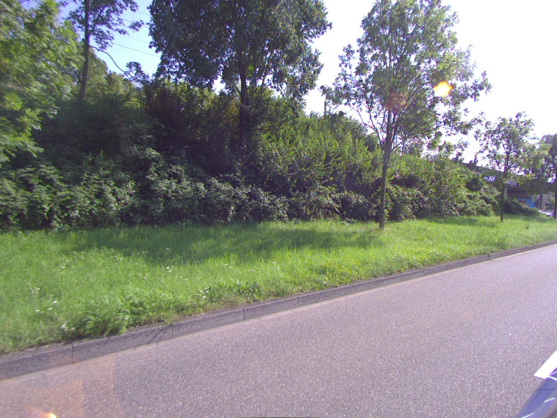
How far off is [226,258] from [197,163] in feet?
28.2

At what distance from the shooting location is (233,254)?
7884 millimetres

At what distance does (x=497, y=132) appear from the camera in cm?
2313

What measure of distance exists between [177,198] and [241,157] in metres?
5.45

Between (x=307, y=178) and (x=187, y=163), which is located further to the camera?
(x=307, y=178)

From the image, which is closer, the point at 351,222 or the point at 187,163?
the point at 187,163

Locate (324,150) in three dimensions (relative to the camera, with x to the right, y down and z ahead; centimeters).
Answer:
(239, -288, 1771)

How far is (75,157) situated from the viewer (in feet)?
39.7

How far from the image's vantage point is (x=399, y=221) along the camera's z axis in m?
17.9

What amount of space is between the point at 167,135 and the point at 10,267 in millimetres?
10732

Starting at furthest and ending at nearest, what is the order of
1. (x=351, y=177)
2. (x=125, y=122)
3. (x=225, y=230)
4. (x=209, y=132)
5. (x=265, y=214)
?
(x=351, y=177) → (x=209, y=132) → (x=265, y=214) → (x=125, y=122) → (x=225, y=230)

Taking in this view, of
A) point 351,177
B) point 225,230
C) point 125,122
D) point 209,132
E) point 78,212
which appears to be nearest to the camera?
point 78,212

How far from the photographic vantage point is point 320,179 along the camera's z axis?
53.4ft

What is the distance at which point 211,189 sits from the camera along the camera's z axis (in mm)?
12750

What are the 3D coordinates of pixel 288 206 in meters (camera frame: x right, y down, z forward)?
(0.44, -0.09, 14.90)

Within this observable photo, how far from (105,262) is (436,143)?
12.5m

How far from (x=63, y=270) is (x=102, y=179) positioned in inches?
216

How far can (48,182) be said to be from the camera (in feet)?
32.6

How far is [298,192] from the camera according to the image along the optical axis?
1513 cm

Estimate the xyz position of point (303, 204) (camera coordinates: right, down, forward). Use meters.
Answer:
(1.05, -0.17, 14.79)

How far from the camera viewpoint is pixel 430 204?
2018 centimetres

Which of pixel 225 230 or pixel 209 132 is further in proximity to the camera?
pixel 209 132

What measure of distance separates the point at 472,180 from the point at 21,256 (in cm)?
3852
